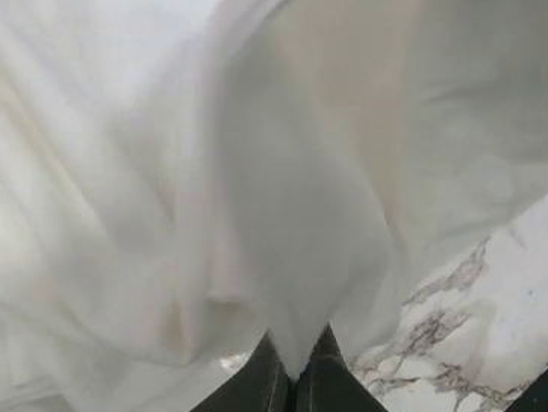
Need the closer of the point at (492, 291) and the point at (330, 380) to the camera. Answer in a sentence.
Between the point at (492, 291) and the point at (330, 380), the one more in the foreground is the point at (330, 380).
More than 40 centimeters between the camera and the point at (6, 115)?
no
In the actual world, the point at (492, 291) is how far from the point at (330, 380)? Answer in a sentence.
The segment joining the point at (492, 291) and the point at (330, 380) has a length of 22.4 centimeters.
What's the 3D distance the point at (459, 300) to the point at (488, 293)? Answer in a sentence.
A straight line from the point at (459, 300) to the point at (488, 293) would be 1.9 centimeters long.
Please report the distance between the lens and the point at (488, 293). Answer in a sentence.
Along the camera's viewing axis, the point at (488, 293) is 29.5 centimeters out.
